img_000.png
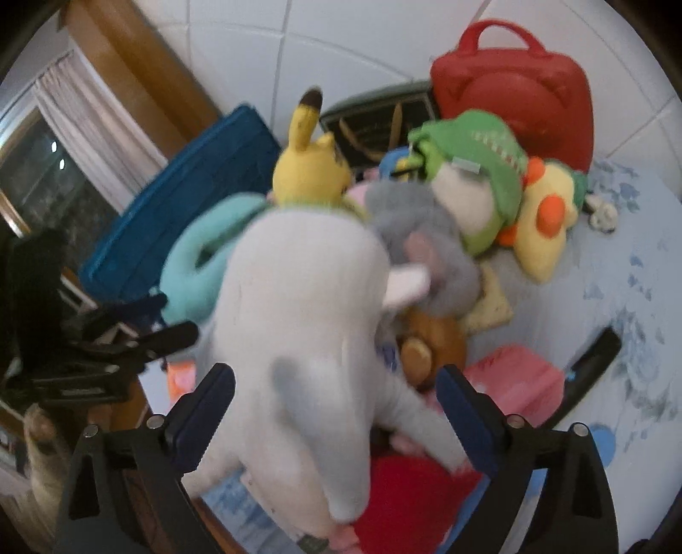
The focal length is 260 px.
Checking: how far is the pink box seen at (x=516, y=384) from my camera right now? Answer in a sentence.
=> Relative to the camera, the pink box seen at (x=516, y=384) sits at a depth of 0.156 metres.
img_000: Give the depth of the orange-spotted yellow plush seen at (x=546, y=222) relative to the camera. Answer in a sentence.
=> The orange-spotted yellow plush seen at (x=546, y=222) lies at roughly 0.207 metres from the camera.
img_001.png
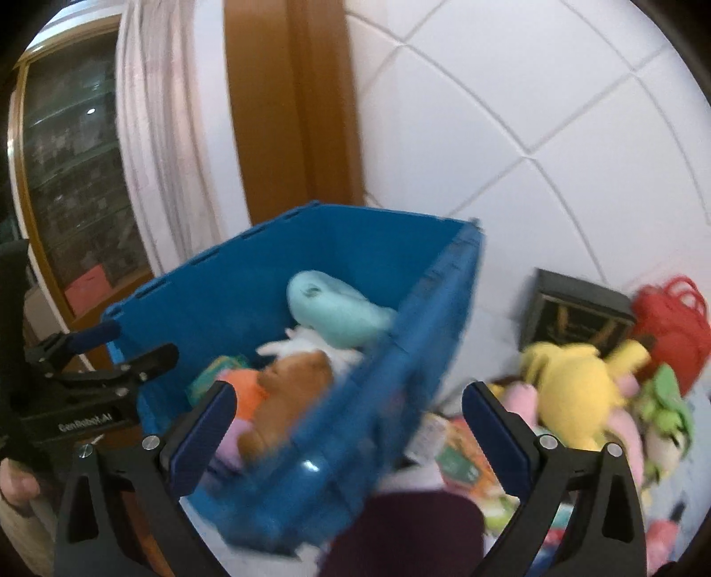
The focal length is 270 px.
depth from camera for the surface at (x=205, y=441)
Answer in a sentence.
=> The z-distance from the camera to the surface at (x=205, y=441) is 0.077 metres.
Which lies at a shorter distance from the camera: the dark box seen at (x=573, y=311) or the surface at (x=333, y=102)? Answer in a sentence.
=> The nearer to the camera, of the dark box seen at (x=573, y=311) and the surface at (x=333, y=102), is the dark box seen at (x=573, y=311).
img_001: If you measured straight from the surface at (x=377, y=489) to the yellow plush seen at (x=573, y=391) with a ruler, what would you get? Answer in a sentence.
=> Between the surface at (x=377, y=489) and the yellow plush seen at (x=573, y=391), the distance is 0.312 metres.
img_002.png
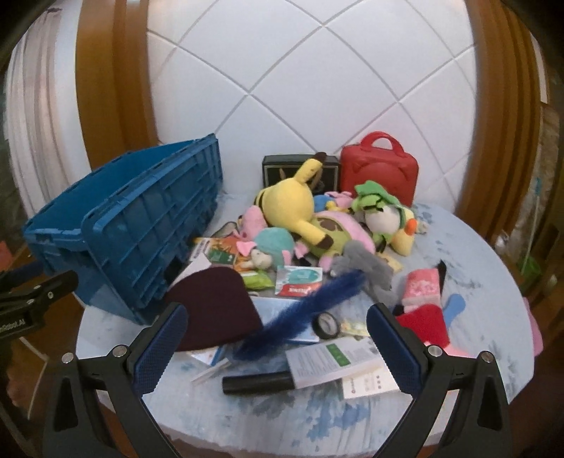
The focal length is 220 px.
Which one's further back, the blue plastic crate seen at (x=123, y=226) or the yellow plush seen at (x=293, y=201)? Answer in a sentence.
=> Between the blue plastic crate seen at (x=123, y=226) and the yellow plush seen at (x=293, y=201), the object deeper in the scene is the yellow plush.
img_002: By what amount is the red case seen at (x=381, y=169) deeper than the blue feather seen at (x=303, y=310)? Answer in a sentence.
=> The additional distance from the camera to the red case seen at (x=381, y=169), beyond the blue feather seen at (x=303, y=310), is 0.243 metres.
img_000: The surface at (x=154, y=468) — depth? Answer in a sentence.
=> The range from the camera to the surface at (x=154, y=468) is 0.046 metres.
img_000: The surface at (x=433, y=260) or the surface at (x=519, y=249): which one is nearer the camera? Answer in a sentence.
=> In the depth comparison of the surface at (x=433, y=260) and the surface at (x=519, y=249), the closer one is the surface at (x=433, y=260).
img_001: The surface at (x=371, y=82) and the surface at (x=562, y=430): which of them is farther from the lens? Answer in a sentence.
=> When the surface at (x=371, y=82) and the surface at (x=562, y=430) are compared by camera distance, the farther is the surface at (x=371, y=82).
